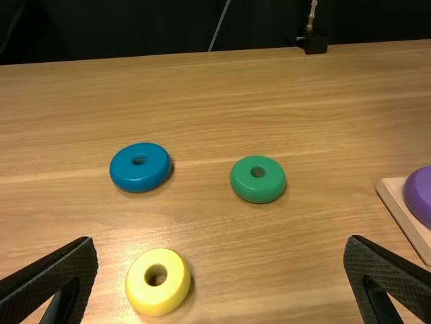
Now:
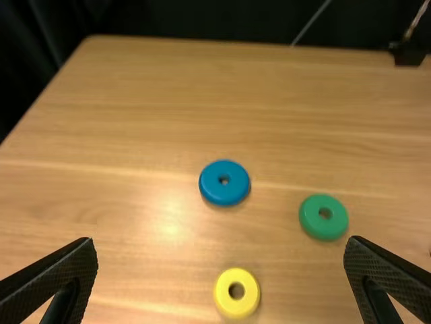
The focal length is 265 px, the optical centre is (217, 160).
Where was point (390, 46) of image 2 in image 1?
[297, 39]
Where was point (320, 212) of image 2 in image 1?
[252, 173]
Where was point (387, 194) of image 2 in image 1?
[322, 149]
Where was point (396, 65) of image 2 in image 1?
[306, 54]
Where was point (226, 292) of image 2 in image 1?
[142, 280]
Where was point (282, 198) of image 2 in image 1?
[211, 172]
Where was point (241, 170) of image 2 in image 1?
[158, 148]
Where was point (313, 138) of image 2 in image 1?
[238, 115]
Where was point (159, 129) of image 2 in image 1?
[66, 132]
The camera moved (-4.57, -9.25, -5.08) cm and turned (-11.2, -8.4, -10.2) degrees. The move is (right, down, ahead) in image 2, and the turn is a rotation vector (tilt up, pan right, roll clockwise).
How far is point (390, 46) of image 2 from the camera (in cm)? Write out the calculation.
Same point in image 1: (297, 39)
Lens distortion: small
Without the rotation = (297, 39) rotated by (11.2, 8.4, 10.2) degrees = (384, -18)
Parallax in y = -18 - 46 = -64 px
Pixels from centre = -18 - 160 = -178 px
Depth = (focal length * move down - pixels from centre * move ahead) / parallax = (265 * (-9.25) - (-178) * (-5.08)) / (-64) = (-2451.25 - 904.24) / (-64) = -3355.49 / (-64) = 52.4 cm
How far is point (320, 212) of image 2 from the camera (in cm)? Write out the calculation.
Same point in image 1: (252, 173)
Lens distortion: small
Without the rotation = (252, 173) rotated by (11.2, 8.4, 10.2) degrees = (295, 131)
Parallax in y = 131 - 212 = -81 px
Pixels from centre = 131 - 160 = -29 px
Depth = (focal length * move down - pixels from centre * move ahead) / parallax = (265 * (-9.25) - (-29) * (-5.08)) / (-81) = (-2451.25 - 147.32) / (-81) = -2598.57 / (-81) = 32.1 cm
